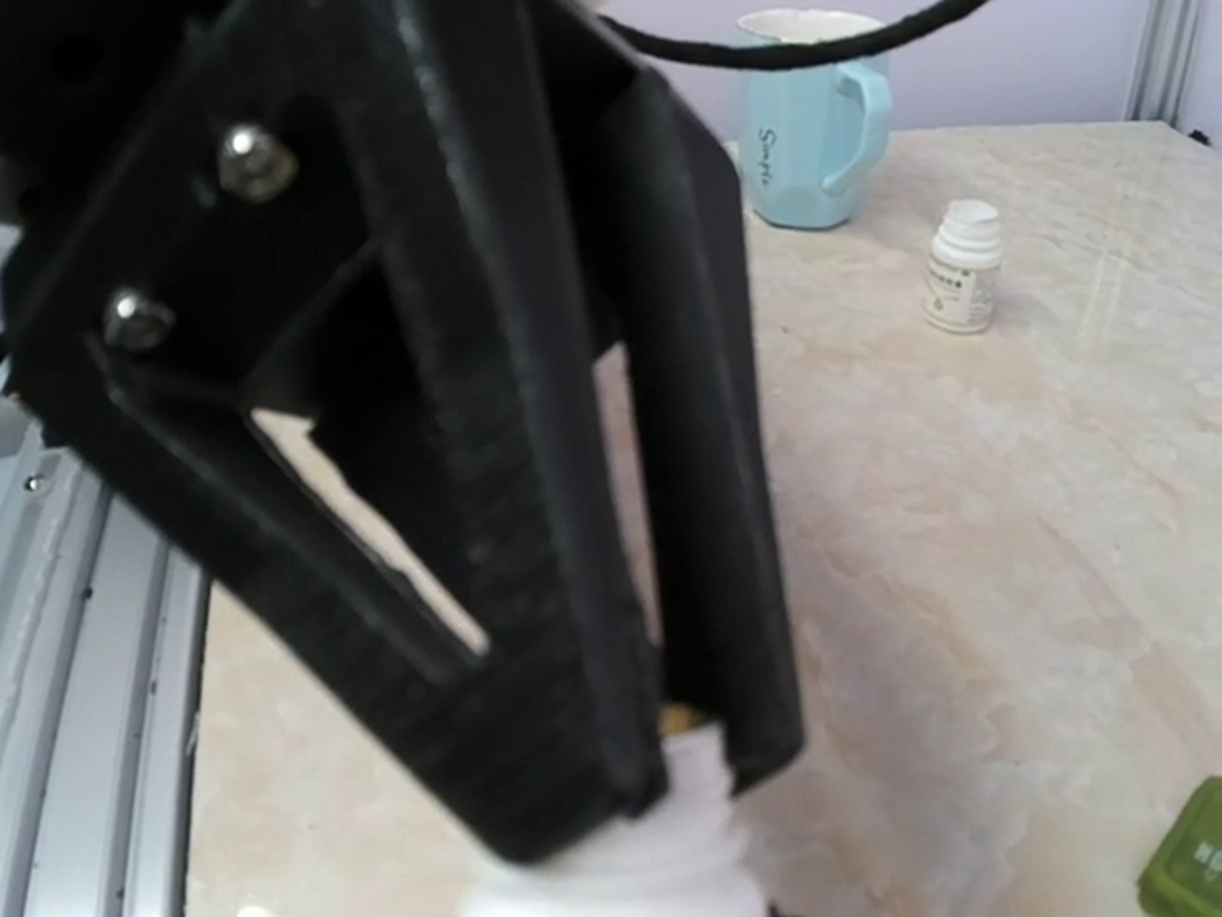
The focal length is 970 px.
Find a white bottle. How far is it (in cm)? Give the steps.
Pixel: (965, 256)
Opposite edges: (957, 333), (972, 202)
Apparent span = √((972 - 957)² + (333 - 202)²) = 132 px
Real span ≈ 6.2 cm
Distance = focal length × real span / apparent span = 970 × 6.2 / 132 = 45.6 cm
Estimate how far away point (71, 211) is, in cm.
8.7
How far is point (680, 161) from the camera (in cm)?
10.7
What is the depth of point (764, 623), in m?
0.092
